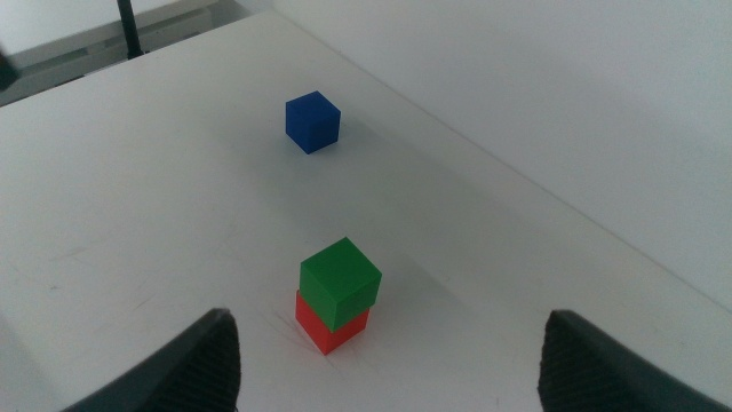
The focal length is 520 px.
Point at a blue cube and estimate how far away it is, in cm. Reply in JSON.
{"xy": [311, 123], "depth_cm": 62.6}
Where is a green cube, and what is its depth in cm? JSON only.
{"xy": [340, 280], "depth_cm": 42.3}
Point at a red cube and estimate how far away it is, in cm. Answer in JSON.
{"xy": [328, 341], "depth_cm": 46.5}
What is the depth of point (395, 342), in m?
0.504
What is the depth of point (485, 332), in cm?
52.6
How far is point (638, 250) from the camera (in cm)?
63.0
